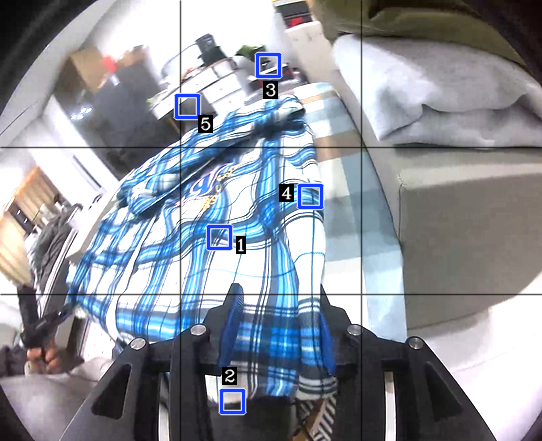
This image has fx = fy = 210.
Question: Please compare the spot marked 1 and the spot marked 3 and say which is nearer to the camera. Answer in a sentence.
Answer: From the camera's viewpoint, the closer of the spot marked 1 and the spot marked 3 is the spot marked 1.

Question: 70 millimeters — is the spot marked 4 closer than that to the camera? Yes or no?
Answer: No

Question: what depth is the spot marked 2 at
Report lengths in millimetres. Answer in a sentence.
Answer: The distance between the lens and the spot marked 2 is 93 millimeters.

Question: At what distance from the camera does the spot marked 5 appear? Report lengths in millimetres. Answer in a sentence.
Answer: The range from the camera to the spot marked 5 is 1726 millimeters.

